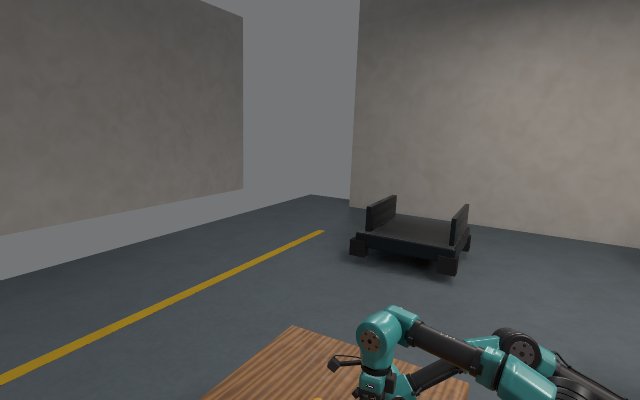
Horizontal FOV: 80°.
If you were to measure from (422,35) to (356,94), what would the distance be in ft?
5.769

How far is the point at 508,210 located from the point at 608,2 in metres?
3.715

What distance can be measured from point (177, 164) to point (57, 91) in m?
2.765

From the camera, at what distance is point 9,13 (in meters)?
5.588

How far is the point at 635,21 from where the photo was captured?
6012mm

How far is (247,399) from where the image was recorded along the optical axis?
4.569ft

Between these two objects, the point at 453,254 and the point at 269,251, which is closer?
the point at 453,254

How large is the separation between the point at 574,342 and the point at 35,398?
428.0 cm

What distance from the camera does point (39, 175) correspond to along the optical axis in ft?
20.328

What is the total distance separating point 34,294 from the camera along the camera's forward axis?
3.979 metres

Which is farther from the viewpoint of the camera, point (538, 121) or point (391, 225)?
point (538, 121)

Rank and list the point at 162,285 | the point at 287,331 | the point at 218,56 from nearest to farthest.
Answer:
1. the point at 287,331
2. the point at 162,285
3. the point at 218,56

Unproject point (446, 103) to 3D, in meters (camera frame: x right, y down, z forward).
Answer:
(2.498, -1.906, 7.540)

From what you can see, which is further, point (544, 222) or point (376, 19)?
point (376, 19)

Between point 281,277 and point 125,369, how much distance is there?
6.835 feet

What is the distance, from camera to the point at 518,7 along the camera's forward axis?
22.065ft

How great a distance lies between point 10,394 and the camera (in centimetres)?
255.1

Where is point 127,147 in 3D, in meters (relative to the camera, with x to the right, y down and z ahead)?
(-3.777, -1.030, 7.491)

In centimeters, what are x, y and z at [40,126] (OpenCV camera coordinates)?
(-448.2, -117.9, 612.1)

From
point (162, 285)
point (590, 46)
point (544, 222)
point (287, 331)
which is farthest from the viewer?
point (544, 222)

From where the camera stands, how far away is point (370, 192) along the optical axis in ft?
28.212

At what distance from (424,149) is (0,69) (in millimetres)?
7254

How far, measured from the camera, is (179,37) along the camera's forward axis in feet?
27.028
